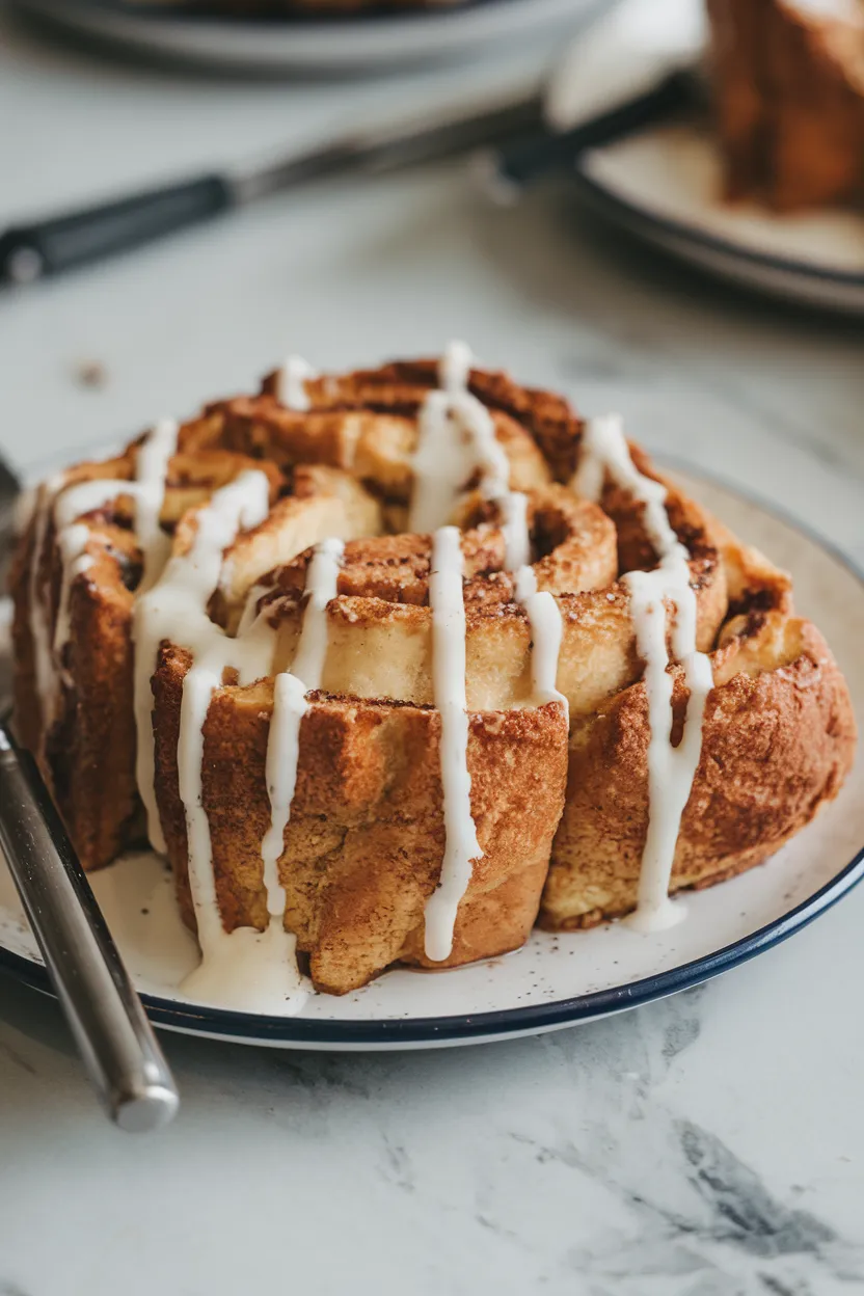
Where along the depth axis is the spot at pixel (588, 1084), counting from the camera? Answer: Somewhere near 37.0 cm.
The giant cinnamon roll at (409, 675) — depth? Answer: About 37.0 cm from the camera.
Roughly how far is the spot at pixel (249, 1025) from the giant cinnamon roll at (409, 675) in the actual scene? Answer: 6.0 cm
